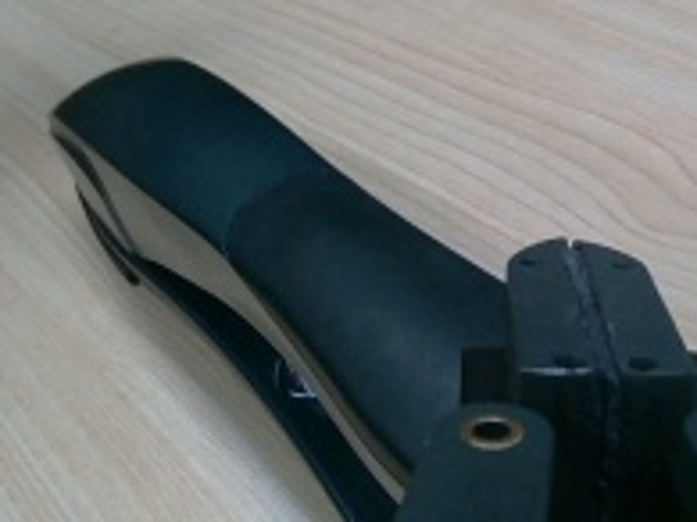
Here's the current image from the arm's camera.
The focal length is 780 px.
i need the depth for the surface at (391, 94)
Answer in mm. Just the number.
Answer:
308
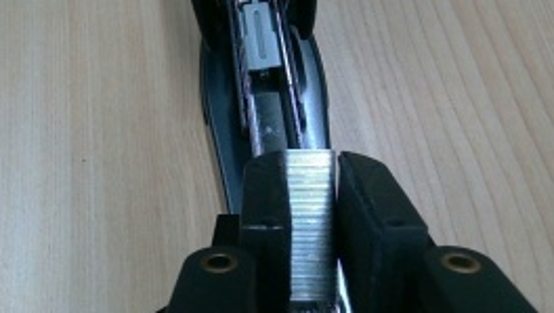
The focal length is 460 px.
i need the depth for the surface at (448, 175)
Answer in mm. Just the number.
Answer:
190
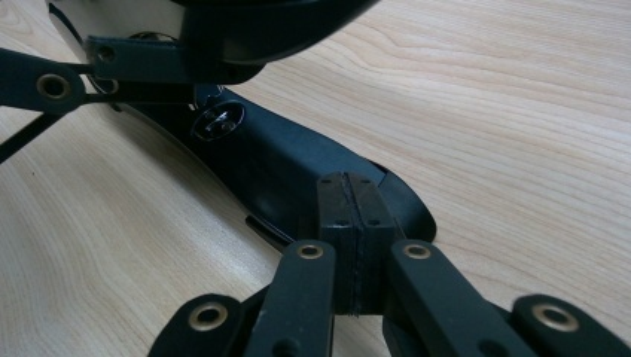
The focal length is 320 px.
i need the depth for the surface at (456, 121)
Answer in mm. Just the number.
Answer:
154
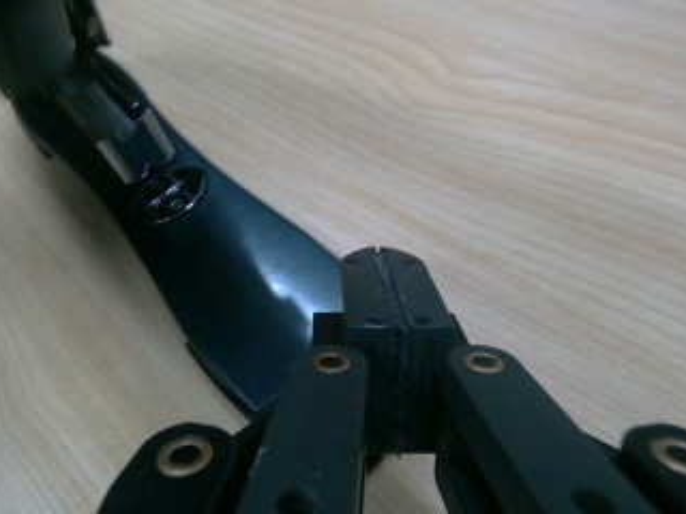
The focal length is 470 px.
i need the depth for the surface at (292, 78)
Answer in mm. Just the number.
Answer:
214
